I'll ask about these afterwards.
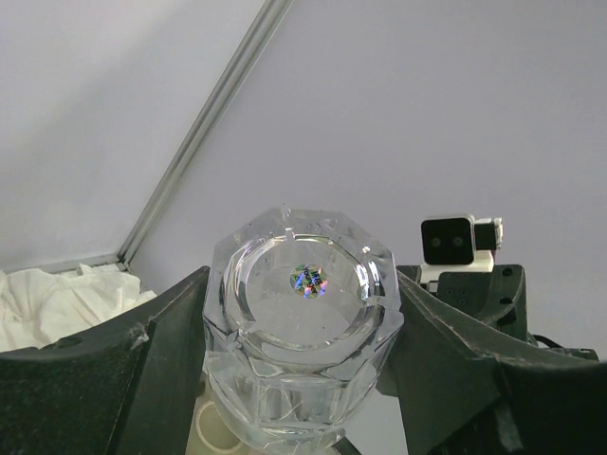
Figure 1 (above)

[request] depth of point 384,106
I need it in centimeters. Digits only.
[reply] 63.0
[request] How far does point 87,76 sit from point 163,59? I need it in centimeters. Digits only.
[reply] 12.7
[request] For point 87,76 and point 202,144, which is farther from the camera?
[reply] point 202,144
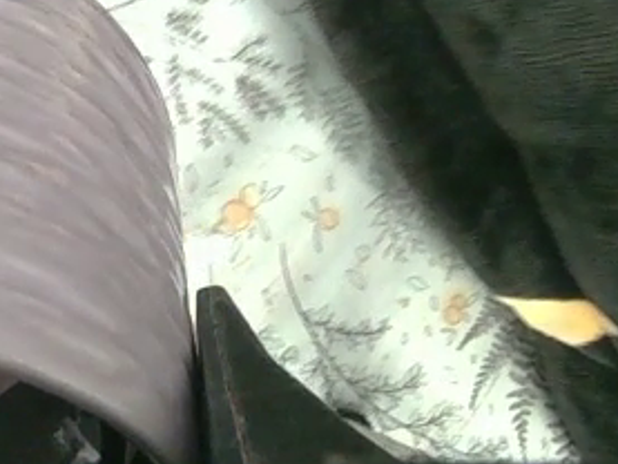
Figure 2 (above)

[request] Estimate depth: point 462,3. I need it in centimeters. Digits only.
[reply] 27.2
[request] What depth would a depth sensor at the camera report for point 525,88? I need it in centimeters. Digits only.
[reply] 27.9
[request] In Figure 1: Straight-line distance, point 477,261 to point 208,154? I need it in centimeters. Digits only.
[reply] 64.2
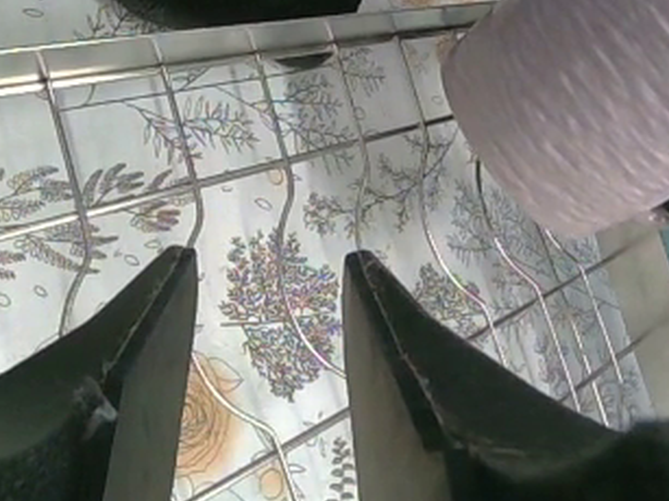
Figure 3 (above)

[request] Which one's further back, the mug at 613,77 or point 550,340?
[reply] point 550,340
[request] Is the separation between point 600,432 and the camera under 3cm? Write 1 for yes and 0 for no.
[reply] 0
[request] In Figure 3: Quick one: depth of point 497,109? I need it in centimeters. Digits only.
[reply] 30.0
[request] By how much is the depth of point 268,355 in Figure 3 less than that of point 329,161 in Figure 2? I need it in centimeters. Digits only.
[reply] 4.9
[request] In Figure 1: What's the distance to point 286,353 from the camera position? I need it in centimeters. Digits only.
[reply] 10.4
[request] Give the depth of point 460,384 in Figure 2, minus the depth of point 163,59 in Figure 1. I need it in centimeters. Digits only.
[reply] -21.4
